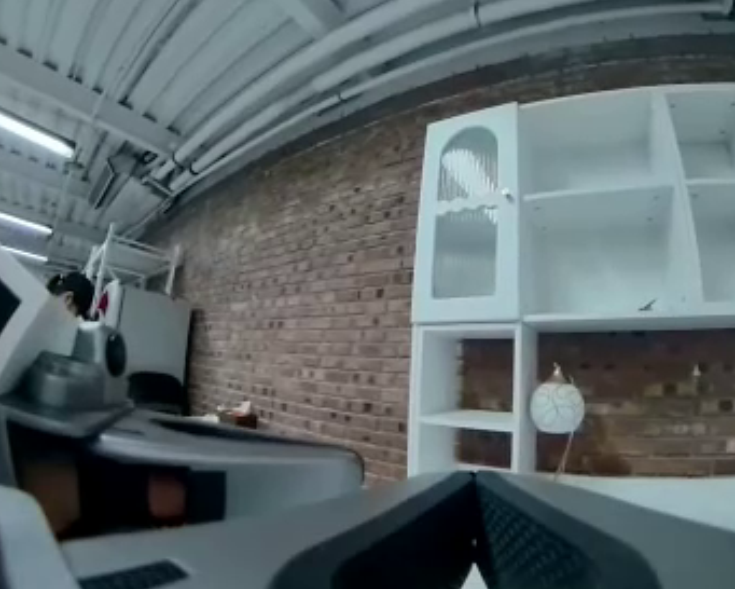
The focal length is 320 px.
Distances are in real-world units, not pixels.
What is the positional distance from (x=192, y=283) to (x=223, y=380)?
3.292 ft

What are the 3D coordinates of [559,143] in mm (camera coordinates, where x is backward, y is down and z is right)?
(-889, -517, 595)

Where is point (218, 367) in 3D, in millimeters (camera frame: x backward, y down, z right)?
(-2168, 461, -990)

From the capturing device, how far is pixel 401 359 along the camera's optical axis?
126.3 centimetres

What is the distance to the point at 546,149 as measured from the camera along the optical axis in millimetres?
933

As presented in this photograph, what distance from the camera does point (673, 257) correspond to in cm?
56.5

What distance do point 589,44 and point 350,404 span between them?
1.93m

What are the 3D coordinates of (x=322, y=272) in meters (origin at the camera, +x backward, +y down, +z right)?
(-1.667, -0.106, -0.224)

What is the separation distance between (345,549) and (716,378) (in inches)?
42.90

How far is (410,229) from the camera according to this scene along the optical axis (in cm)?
137.1

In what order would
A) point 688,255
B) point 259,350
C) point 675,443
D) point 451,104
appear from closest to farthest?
1. point 688,255
2. point 675,443
3. point 451,104
4. point 259,350

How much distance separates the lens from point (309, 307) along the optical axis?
5.502ft

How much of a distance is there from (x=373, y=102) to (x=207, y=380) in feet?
6.71

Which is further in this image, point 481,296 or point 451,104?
point 451,104

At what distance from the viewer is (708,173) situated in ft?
1.98

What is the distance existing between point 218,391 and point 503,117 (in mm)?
2181

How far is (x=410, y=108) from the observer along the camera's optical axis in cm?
157.0

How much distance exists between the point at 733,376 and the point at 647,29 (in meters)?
1.48

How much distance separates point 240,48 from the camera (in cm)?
190.4

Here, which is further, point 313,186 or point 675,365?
point 313,186

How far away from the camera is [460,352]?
1.10m

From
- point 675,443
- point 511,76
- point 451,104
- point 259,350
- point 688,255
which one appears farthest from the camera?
point 259,350

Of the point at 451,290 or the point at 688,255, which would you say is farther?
the point at 451,290
